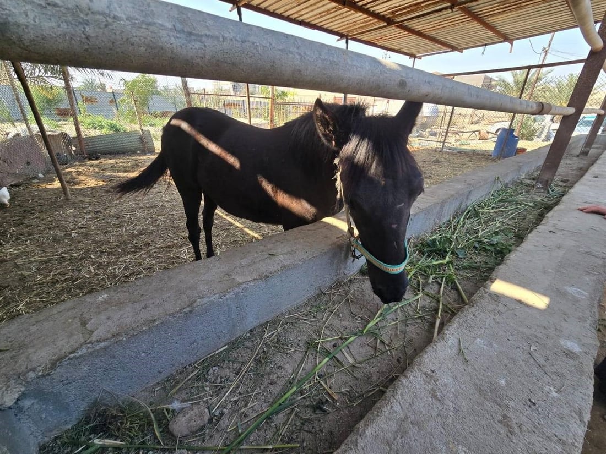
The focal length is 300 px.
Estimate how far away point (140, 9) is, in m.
0.488
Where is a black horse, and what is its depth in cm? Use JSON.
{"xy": [297, 174], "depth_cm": 137.0}
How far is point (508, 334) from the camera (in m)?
1.001
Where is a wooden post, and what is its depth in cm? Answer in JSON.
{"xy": [41, 126], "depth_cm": 261.6}
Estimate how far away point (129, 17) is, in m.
0.482
